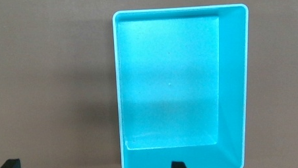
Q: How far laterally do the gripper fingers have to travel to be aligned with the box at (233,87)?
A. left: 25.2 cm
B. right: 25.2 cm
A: B.
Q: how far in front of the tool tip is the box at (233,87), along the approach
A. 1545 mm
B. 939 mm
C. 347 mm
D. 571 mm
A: C.
